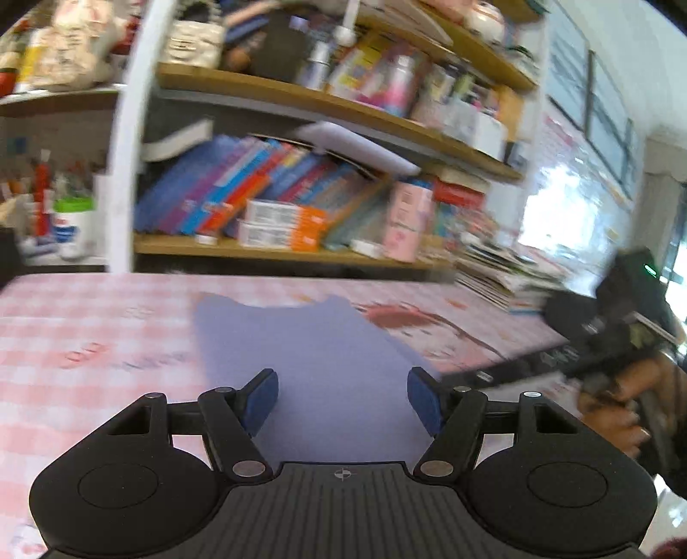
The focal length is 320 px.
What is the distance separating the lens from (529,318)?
0.625 metres

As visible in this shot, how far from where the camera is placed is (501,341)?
0.477 m

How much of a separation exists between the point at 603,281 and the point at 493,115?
2.033 ft

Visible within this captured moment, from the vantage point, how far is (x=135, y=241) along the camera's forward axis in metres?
0.443

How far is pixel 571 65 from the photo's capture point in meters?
1.058

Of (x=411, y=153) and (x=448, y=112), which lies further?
(x=411, y=153)

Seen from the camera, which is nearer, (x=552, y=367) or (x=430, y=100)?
(x=552, y=367)

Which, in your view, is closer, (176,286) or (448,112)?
(176,286)

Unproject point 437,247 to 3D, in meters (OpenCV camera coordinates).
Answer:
(0.245, -0.131, 0.810)

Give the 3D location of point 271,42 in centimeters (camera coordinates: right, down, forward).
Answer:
(-12.4, -43.3, 41.1)

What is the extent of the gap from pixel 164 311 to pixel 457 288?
0.612 metres

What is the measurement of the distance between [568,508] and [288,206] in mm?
559

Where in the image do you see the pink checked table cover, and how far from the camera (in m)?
(86,323), 0.275 m

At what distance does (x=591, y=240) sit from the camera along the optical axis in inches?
72.58

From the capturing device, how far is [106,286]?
363mm

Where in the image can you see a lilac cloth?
[309,357]

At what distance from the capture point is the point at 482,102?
2.194 feet

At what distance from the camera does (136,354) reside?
25.8cm

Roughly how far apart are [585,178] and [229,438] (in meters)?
2.254
